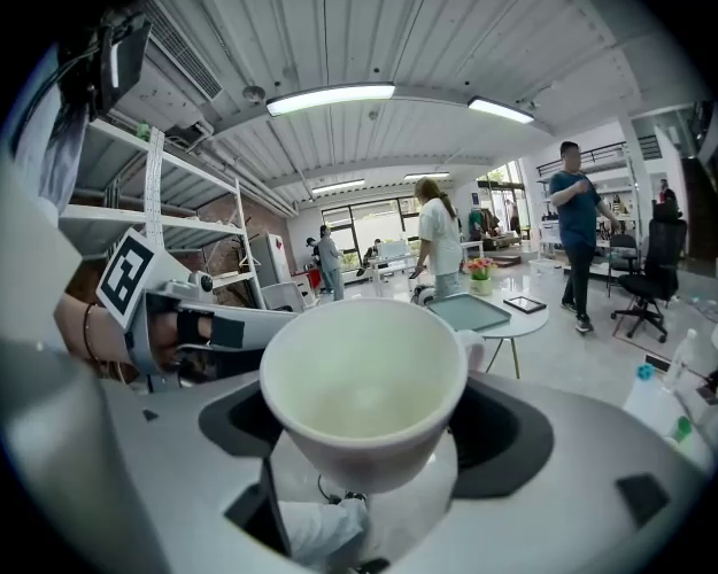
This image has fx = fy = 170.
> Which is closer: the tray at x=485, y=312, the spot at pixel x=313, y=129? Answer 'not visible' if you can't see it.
The tray at x=485, y=312
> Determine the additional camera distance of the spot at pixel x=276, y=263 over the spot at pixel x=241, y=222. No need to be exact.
About 0.9 metres
